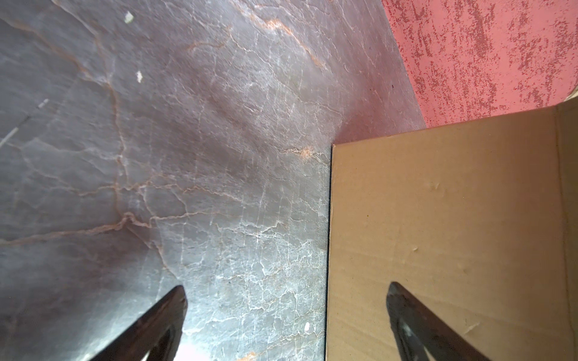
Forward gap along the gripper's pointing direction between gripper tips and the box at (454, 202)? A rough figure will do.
Looks like 63 mm.
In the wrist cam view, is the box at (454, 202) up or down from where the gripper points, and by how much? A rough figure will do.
A correction of 7 mm up.
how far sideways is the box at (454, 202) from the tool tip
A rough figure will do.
Around 124 mm to the right.
